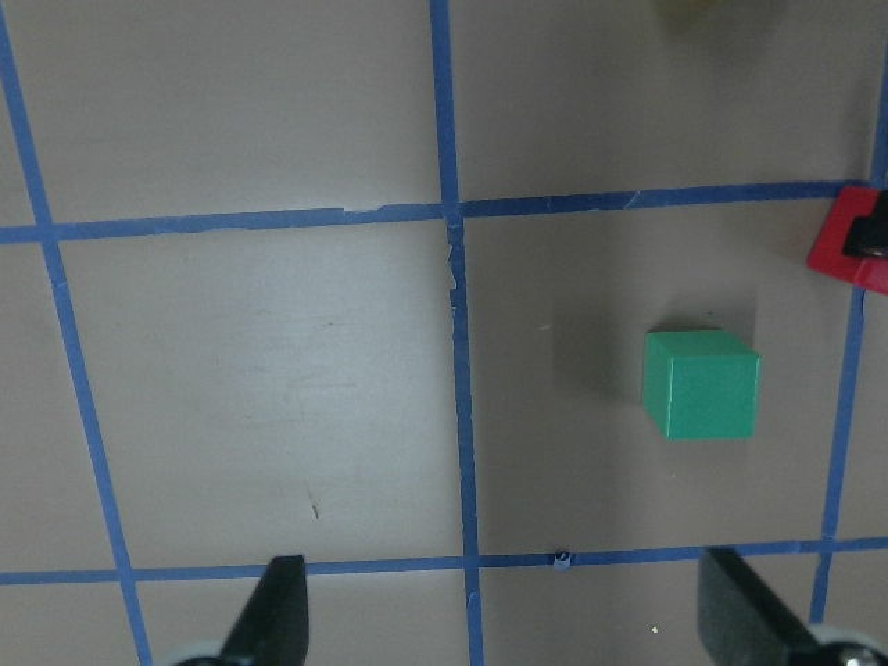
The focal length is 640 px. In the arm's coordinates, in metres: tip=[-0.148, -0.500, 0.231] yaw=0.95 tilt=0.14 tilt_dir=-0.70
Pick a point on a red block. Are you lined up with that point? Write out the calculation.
Red block: at (858, 201)
Spot straight below the gripper: (474, 331)
Error right in the picture: about 0.208 m
Error up in the picture: about 0.075 m
Picture right, in the arm's axes = (cos(yaw), sin(yaw)) = (cos(0.95), sin(0.95)) = (0.582, 0.813)
Picture up, in the arm's axes = (-sin(yaw), cos(yaw)) = (-0.813, 0.582)
Move = error right * picture right + error up * picture up = 0.208 * (0.582, 0.813) + 0.075 * (-0.813, 0.582) = (0.060, 0.213) m
New position = tip + move = (-0.148, -0.500) + (0.060, 0.213) = (-0.088, -0.287) m
Length of the move = sqrt(0.060^2 + 0.213^2) = 0.221 m
Lined up (within 0.02 m)? 0.221 >= 0.02, so no
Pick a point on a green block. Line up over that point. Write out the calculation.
Green block: at (701, 373)
Spot straight below the gripper: (474, 331)
Error right in the picture: about 0.121 m
Error up in the picture: about -0.013 m
Picture right, in the arm's axes = (cos(yaw), sin(yaw)) = (cos(0.95), sin(0.95)) = (0.582, 0.813)
Picture up, in the arm's axes = (-sin(yaw), cos(yaw)) = (-0.813, 0.582)
Move = error right * picture right + error up * picture up = 0.121 * (0.582, 0.813) + (-0.013) * (-0.813, 0.582) = (0.081, 0.091) m
New position = tip + move = (-0.148, -0.500) + (0.081, 0.091) = (-0.067, -0.409) m
Length of the move = sqrt(0.081^2 + 0.091^2) = 0.122 m
Lined up to begin with (within 0.02 m)? 0.122 >= 0.02, so no
